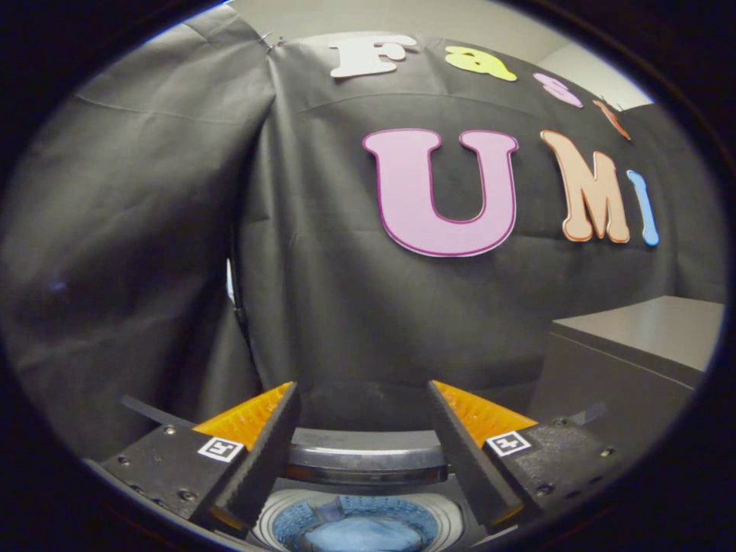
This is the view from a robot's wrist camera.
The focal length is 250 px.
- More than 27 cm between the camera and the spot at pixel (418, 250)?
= yes
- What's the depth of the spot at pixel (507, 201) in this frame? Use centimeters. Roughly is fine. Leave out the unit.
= 41
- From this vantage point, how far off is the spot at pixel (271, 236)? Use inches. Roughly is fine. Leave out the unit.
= 16
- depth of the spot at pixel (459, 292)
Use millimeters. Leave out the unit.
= 449
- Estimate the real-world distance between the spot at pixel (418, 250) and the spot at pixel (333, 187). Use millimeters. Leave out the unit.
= 219
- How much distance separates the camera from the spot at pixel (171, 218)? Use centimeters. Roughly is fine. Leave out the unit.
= 26
